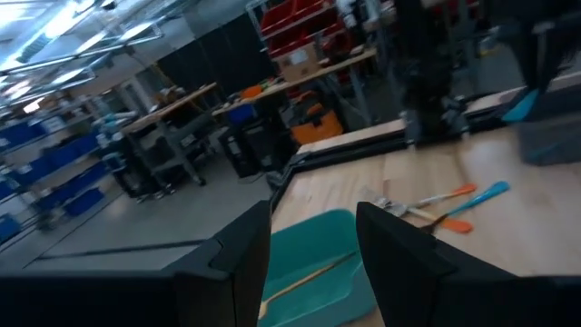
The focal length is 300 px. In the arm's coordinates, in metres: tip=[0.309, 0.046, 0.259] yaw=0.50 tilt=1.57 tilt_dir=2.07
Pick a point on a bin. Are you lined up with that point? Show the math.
Bin: pixel (312, 263)
Where the gripper would land if lowered vertically: below the image
Gap right in the image ≈ -0.074 m
Gap up in the image ≈ 0.289 m
Image right, in the arm's axes = (cos(yaw), sin(yaw)) = (cos(0.50), sin(0.50)) = (0.878, 0.479)
Image up, in the arm's axes = (-sin(yaw), cos(yaw)) = (-0.479, 0.878)
Move = gap right × image right + gap up × image up = -0.074 × (0.878, 0.479) + 0.289 × (-0.479, 0.878) = (-0.203, 0.218) m
Goal = tip + move = (0.309, 0.046) + (-0.203, 0.218) = (0.106, 0.264) m
Length of the move = √((-0.203)² + 0.218²) = 0.298 m
Lined up (within 0.02 m)? 0.298 ≥ 0.02, so no
